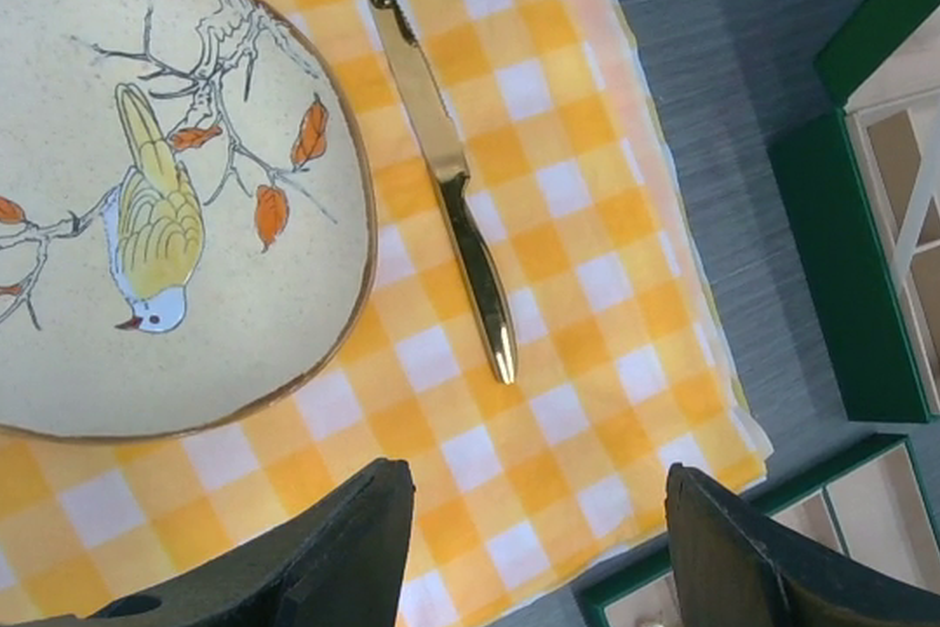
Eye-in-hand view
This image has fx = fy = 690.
- What sign is the plate near x=185, y=220's horizontal offset from centre if leftward counts as positive, positive or negative? Answer in JSON.
- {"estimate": "positive"}
- To tow the plate near x=185, y=220 toward the nearer side edge of the picture, do you pull it left? Answer in JSON.
- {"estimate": "yes"}
